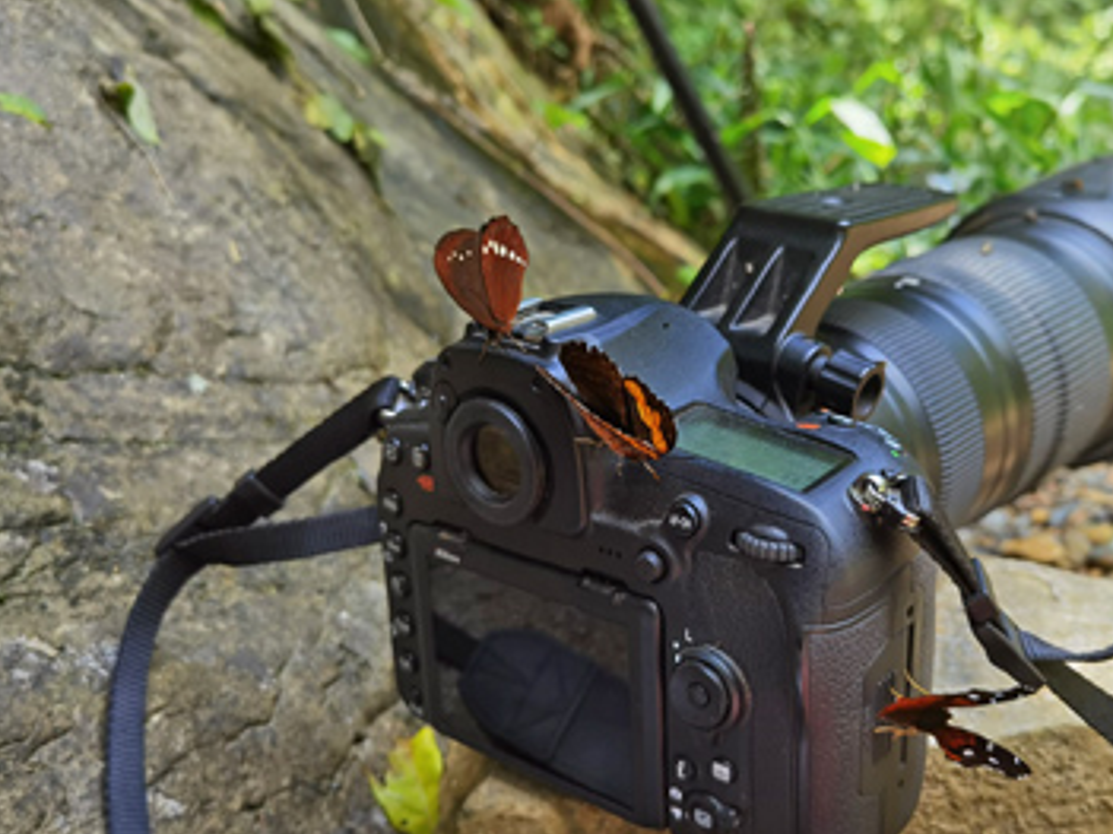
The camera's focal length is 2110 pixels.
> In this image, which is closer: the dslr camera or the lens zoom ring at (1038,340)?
the dslr camera
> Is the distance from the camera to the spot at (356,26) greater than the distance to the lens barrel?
yes
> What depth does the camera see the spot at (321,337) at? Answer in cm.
80.6 cm
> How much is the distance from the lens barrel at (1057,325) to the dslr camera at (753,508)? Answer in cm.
23.9 cm
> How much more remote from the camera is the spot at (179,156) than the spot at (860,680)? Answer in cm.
23.1 cm
